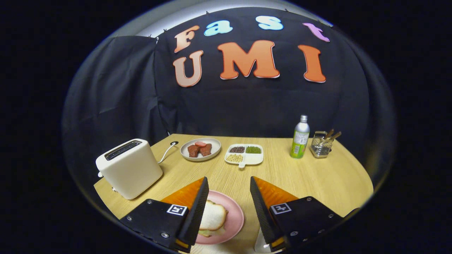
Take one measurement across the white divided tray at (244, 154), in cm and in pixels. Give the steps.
Real span ≈ 16.8 cm
Opposite edges: (224, 156), (263, 156)
Span in the image = 263 - 224 = 39 px
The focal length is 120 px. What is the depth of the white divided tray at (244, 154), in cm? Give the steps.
Depth = focal length · real span / span in the image = 120 · 16.8 / 39 = 51.7 cm
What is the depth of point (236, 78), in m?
0.664
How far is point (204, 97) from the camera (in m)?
0.812
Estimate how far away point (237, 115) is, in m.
0.770
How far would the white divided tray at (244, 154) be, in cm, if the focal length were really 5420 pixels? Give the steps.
Depth = focal length · real span / span in the image = 5420 · 16.8 / 39 = 2334.8 cm
